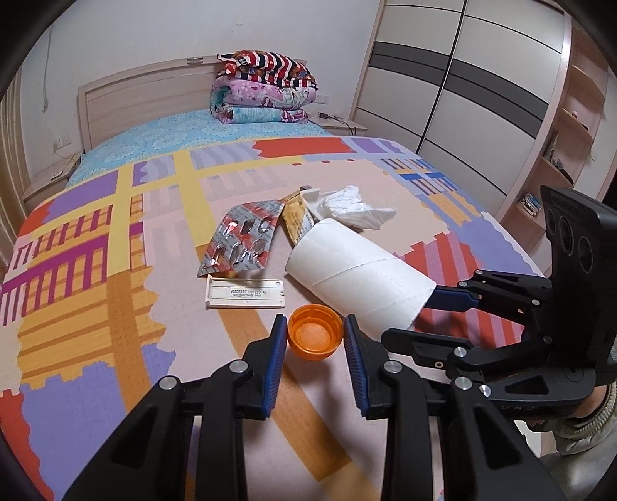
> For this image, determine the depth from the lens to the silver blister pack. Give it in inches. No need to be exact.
7
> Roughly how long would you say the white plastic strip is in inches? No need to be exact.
2
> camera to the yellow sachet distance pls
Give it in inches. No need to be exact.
8
